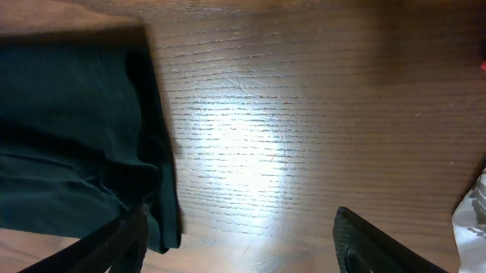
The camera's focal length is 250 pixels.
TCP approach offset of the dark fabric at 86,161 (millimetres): 73
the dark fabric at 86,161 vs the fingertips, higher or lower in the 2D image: higher
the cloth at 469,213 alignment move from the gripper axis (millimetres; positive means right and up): 140, -35
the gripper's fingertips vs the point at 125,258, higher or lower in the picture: higher
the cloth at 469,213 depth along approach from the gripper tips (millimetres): 46
